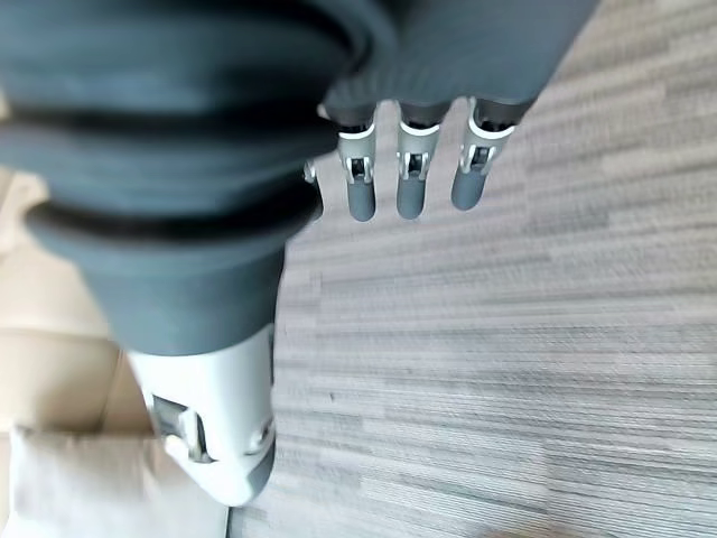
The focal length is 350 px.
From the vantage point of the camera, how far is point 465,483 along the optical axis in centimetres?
55.6

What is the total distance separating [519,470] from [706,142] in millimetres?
562

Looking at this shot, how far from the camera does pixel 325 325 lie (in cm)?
79.7

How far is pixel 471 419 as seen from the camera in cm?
58.1

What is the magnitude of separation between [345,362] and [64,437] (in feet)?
1.748

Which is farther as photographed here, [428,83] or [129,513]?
[129,513]

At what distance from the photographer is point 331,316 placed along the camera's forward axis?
0.797 m

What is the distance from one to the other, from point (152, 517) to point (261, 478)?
70.2 cm

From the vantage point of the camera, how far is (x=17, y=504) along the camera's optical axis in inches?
23.37

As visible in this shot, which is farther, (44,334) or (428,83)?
(44,334)

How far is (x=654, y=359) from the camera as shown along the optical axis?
1.589 feet

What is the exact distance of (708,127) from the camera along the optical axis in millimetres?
523

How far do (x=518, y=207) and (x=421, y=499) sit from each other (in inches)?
20.84

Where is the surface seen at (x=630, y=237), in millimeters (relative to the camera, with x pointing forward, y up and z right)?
(541, 73, 439)

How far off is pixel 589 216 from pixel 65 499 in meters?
0.981

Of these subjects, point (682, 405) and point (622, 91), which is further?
point (622, 91)

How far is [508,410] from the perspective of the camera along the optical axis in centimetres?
55.7

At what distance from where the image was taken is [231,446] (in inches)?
3.55

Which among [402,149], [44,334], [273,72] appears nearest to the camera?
[273,72]

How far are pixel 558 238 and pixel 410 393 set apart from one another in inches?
14.48

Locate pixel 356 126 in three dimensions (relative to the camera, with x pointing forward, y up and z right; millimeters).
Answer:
(115, 51, 5)

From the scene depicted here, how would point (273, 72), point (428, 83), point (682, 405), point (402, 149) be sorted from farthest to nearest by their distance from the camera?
1. point (682, 405)
2. point (402, 149)
3. point (428, 83)
4. point (273, 72)

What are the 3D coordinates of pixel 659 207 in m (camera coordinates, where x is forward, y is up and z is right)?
(0.530, 0.115, 0.475)
